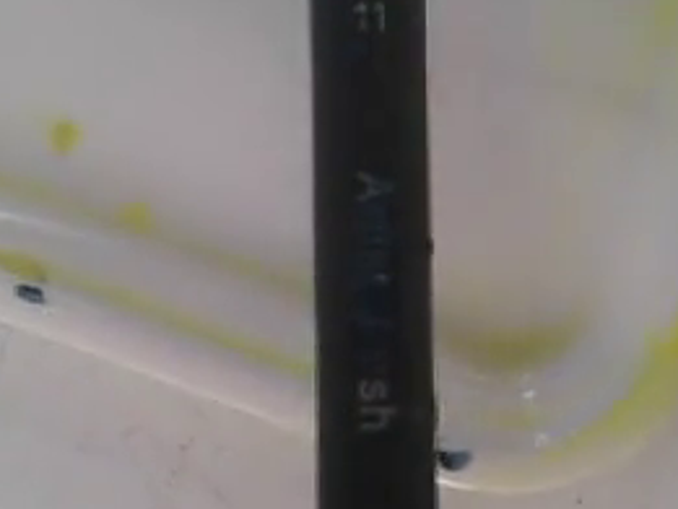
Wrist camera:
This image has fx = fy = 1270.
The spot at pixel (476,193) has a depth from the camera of 7.6 inches.
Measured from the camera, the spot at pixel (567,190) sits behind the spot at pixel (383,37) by 3.2 inches.
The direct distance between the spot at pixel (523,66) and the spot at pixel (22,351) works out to 3.5 inches.
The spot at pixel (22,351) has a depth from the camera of 7.8 inches.
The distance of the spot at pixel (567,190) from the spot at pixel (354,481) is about 3.7 inches.
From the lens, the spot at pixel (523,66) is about 7.7 inches away.
